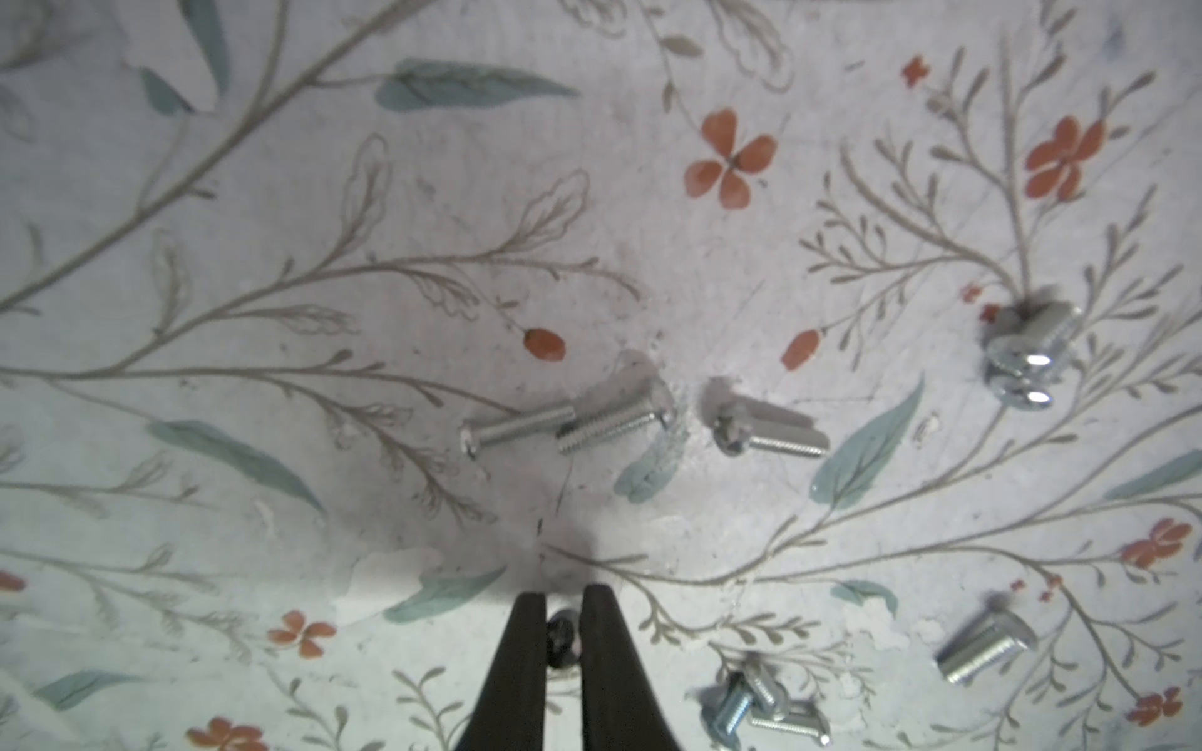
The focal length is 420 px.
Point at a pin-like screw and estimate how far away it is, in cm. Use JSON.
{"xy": [740, 431], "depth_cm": 8.5}
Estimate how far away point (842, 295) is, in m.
0.078
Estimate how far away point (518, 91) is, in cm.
6.5
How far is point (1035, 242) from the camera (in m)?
0.077
